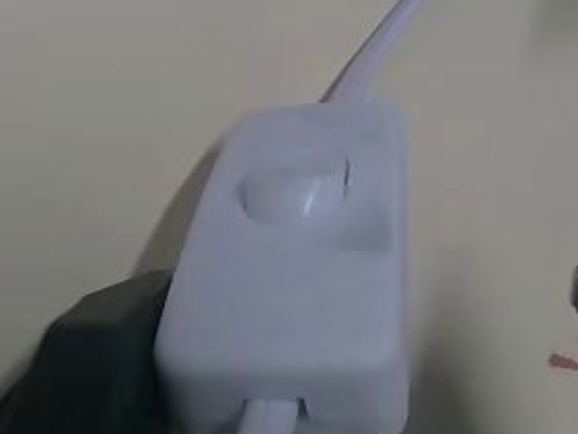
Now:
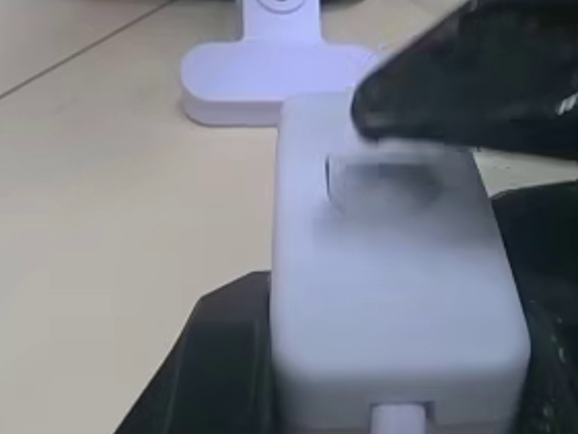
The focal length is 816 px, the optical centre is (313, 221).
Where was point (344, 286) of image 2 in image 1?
moved
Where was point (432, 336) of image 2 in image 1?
moved
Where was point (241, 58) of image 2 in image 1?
out of view
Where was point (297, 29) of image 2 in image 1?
out of view
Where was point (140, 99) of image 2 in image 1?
out of view
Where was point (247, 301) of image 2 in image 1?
on the gripper
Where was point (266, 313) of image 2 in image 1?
on the gripper
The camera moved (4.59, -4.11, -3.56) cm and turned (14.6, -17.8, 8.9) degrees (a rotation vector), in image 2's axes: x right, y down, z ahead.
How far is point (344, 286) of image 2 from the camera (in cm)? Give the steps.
In image 1: it moved, so can't triangulate
Depth ≈ 8.0 cm
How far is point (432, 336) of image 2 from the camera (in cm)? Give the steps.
In image 1: it moved, so can't triangulate
Depth ≈ 7.6 cm
